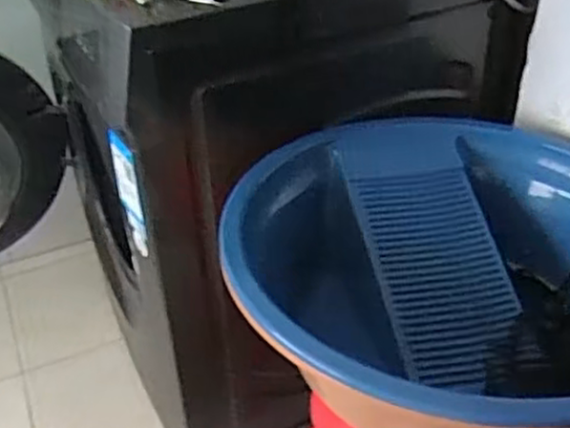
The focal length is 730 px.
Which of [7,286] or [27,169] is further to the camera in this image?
[7,286]

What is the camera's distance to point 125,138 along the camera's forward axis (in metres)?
0.845

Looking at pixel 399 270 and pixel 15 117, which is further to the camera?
pixel 15 117

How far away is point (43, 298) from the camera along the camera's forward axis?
165.1 cm

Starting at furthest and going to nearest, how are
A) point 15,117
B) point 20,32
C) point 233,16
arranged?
1. point 20,32
2. point 15,117
3. point 233,16

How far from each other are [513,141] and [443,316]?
26.2 centimetres

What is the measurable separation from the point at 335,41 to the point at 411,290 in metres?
0.308

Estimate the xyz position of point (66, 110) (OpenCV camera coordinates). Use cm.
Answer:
(-38.1, -18.1, 127.0)

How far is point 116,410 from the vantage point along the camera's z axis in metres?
1.417

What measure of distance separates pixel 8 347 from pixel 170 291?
2.254 feet

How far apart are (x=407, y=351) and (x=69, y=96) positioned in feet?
2.516

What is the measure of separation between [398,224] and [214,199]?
266 millimetres

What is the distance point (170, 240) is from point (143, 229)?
0.096 m

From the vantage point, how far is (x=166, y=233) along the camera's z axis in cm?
101.6

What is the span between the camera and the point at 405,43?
92.4 centimetres

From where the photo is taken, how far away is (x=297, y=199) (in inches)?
33.39

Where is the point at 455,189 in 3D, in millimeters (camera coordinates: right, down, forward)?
(214, -31, 907)

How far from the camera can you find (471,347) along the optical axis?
0.788m

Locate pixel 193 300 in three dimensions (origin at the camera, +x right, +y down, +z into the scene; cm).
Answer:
(-13.7, 12.9, 108.7)

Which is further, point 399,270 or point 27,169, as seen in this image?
point 27,169

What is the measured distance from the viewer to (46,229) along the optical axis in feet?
5.616

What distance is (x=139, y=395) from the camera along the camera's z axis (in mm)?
1420

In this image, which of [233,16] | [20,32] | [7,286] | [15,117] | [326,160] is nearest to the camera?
[233,16]
